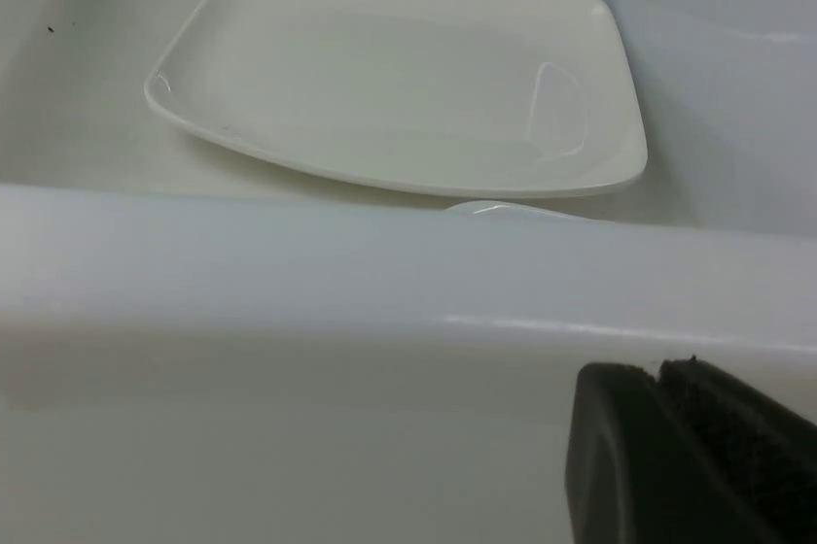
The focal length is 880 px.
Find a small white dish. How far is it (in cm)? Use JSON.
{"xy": [413, 84], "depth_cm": 47.7}
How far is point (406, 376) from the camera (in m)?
0.134
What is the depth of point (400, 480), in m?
0.154
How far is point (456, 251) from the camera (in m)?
0.139
